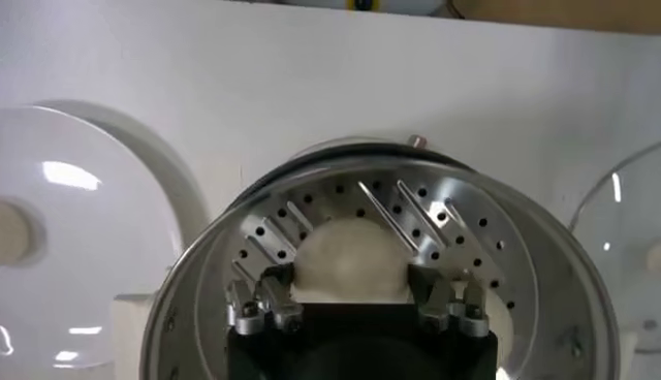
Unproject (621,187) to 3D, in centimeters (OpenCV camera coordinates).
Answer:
(34.9, -0.5, 40.7)

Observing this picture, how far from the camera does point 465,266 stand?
10.69 inches

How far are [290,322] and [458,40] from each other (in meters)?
0.351

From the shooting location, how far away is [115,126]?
37.8 cm

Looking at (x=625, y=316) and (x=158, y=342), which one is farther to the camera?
(x=625, y=316)

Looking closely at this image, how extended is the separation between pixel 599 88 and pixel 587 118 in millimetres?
35

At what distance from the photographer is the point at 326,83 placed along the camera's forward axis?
37.5cm

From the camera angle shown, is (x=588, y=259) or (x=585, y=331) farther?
(x=585, y=331)

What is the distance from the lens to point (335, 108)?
38.2 centimetres

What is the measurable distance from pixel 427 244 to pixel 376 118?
0.173 meters

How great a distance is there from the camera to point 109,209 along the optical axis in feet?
1.302

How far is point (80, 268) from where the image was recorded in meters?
0.415

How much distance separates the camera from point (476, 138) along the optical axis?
393 millimetres

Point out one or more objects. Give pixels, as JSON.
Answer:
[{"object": "baozi", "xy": [351, 264]}]

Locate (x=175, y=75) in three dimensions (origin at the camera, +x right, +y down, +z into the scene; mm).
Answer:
(-175, -127, 368)

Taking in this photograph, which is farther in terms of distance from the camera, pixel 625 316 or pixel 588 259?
pixel 625 316

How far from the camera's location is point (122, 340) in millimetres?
229

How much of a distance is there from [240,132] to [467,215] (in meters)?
0.257
